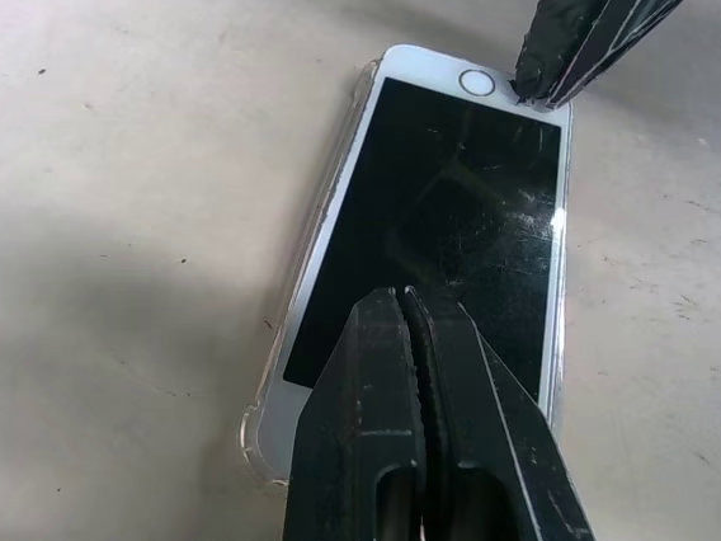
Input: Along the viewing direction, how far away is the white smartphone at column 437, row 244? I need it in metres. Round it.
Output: Roughly 0.12 m.
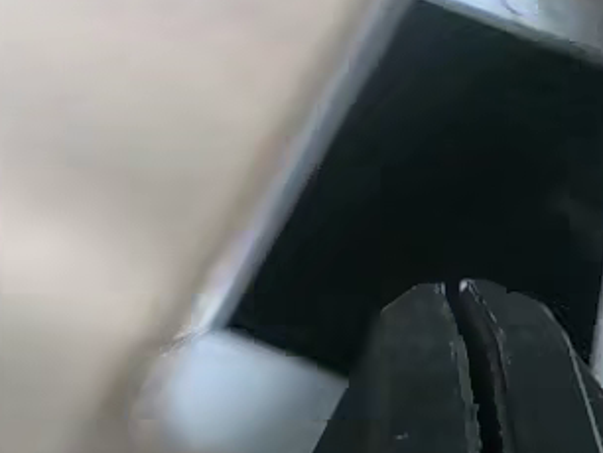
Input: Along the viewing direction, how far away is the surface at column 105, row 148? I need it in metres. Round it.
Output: Roughly 0.13 m.
